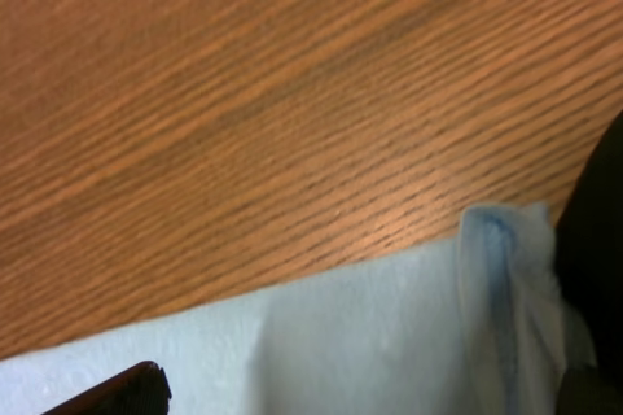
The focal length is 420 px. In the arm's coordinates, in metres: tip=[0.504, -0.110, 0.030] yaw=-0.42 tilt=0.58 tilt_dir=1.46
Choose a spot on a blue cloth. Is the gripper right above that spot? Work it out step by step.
Blue cloth: at (387, 362)
Going straight down, the gripper lands at: (385, 358)
Offset right in the image ≈ 0.000 m
Offset up in the image ≈ -0.001 m
Image right, in the arm's axes = (cos(yaw), sin(yaw)) = (cos(-0.42), sin(-0.42)) = (0.913, -0.408)
Image up, in the arm's axes = (-sin(yaw), cos(yaw)) = (0.408, 0.913)
Move = offset right · image right + offset up · image up = 0.000 · (0.913, -0.408) + (-0.001) · (0.408, 0.913) = (0.000, -0.001) m
Goal = tip + move = (0.504, -0.110) + (0.000, -0.001) = (0.504, -0.111) m
Distance to move = √(0.000² + (-0.001)²) = 0.001 m
Lined up (within 0.02 m)? 0.001 < 0.02, so yes
